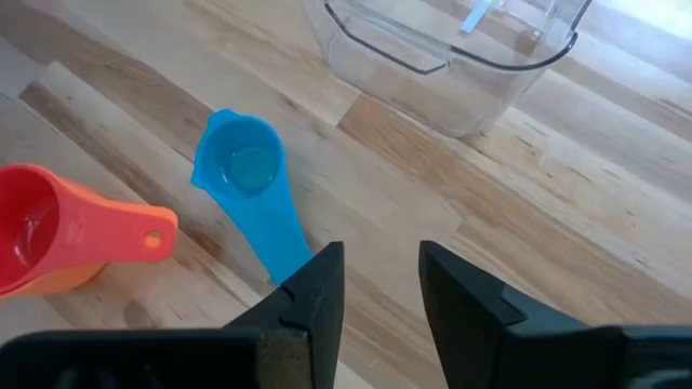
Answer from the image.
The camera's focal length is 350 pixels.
The fingertips would come level with the light blue cup @ (241, 172) after a forward move of 0.15 m.
To line up with the light blue cup @ (241, 172), the gripper must shift left.
Counting only the direction the gripper points, the red measuring cup @ (70, 231) is ahead of the jaw tips by 0.09 m.
With respect to the fingers, the red measuring cup @ (70, 231) is located on the left.
